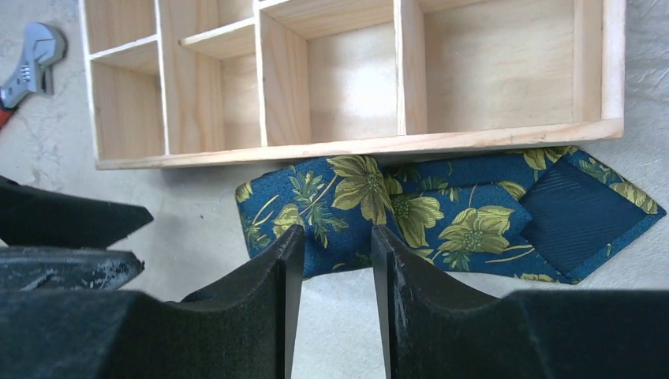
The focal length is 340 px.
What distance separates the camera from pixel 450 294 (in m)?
0.073

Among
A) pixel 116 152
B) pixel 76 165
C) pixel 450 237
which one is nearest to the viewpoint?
pixel 450 237

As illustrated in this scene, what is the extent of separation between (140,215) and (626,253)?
290 mm

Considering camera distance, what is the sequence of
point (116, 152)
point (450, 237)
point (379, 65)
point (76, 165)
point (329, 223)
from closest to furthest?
point (329, 223), point (450, 237), point (379, 65), point (116, 152), point (76, 165)

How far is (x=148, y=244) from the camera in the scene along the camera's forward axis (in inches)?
12.29

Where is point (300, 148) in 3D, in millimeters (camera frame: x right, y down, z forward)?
(-20, -23, 171)

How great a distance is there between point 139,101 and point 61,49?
0.154 m

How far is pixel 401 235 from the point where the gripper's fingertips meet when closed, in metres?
0.040

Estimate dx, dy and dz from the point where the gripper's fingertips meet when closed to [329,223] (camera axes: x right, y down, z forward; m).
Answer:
(-0.003, -0.003, 0.001)

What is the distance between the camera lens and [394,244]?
11.5 centimetres

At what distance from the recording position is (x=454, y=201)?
0.178m

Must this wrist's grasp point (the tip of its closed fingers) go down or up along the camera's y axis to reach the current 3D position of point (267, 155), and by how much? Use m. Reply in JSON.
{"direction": "up", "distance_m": 0.036}

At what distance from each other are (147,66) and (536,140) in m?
0.264

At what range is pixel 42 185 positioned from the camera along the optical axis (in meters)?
0.381

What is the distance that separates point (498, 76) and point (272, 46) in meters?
0.123

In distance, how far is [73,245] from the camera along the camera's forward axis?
22.9 centimetres

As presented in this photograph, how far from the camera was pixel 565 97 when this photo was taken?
16.8 cm

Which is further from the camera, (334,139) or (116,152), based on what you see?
(116,152)

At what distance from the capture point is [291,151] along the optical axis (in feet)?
0.570

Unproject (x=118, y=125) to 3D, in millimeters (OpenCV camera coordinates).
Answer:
(-166, -53, 254)

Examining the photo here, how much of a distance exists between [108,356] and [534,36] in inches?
8.17

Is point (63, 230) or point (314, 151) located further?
point (63, 230)

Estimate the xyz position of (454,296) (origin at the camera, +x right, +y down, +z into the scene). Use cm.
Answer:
(2.4, 2.1, 7.2)

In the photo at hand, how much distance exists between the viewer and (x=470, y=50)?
0.185 metres

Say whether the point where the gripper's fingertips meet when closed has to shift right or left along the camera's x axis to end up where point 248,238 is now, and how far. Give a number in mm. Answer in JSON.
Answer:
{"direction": "left", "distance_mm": 46}
